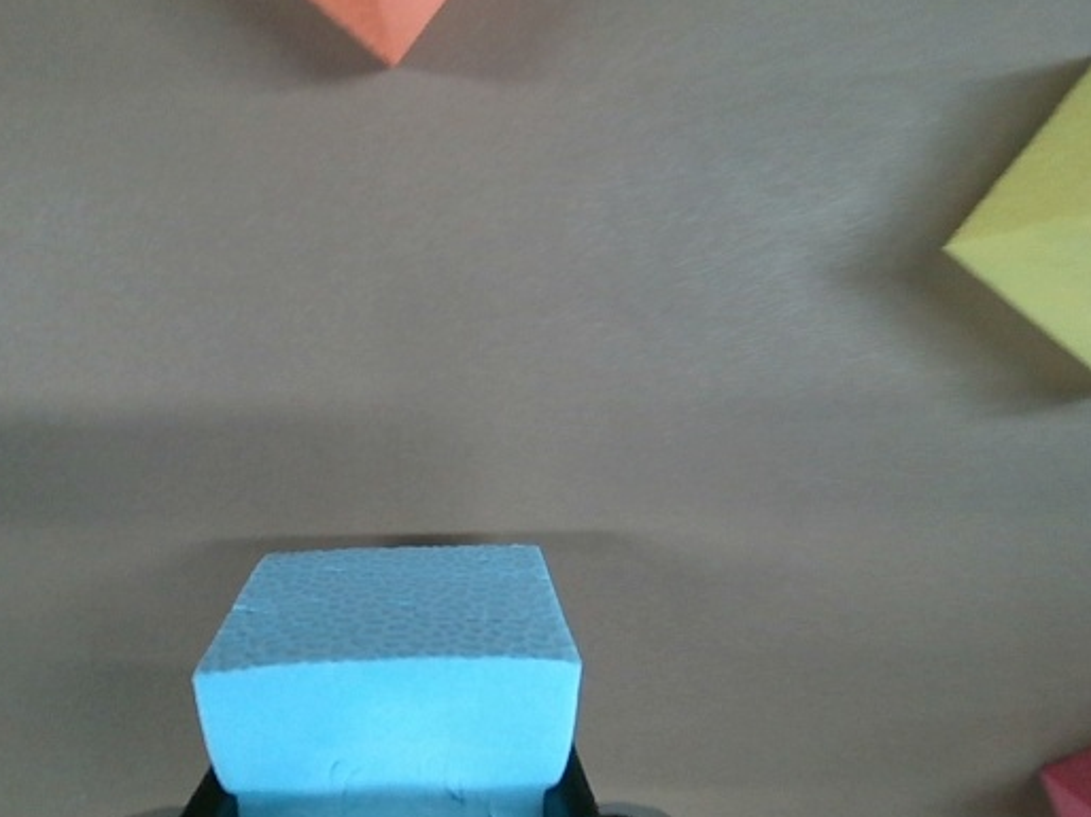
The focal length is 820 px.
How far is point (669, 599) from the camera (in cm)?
22.3
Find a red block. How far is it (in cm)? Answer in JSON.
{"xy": [1089, 786], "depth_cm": 21.7}
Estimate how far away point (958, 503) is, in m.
0.219
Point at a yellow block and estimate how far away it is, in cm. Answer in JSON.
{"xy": [1047, 236], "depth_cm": 17.6}
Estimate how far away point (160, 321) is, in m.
0.214
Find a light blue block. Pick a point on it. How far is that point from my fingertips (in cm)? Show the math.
Where the fingertips would meet: at (400, 760), depth ≈ 16.4 cm
Light blue block: at (387, 692), depth ≈ 12.3 cm
Forward = object depth − fingertip depth = 12.3 − 16.4 = -4.1 cm
Right of the fingertips ≈ 0.1 cm
Down from the fingertips ≈ -2.5 cm
Total distance = √(forward² + right² + down²) = √((-4.1)² + 0.1² + (-2.5)²) = 4.8 cm
